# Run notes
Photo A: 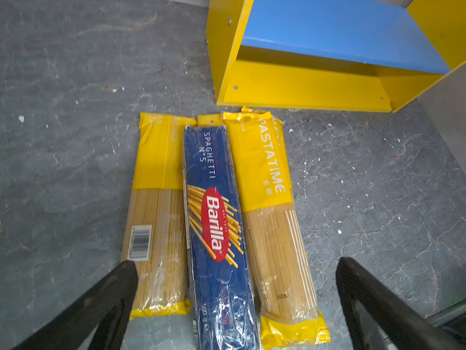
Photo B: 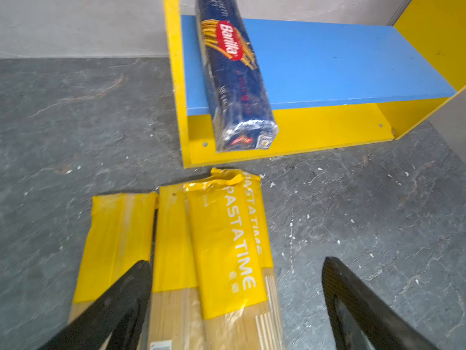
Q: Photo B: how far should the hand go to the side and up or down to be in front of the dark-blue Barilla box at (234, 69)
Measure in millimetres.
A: Just 1 mm left and 63 mm up.
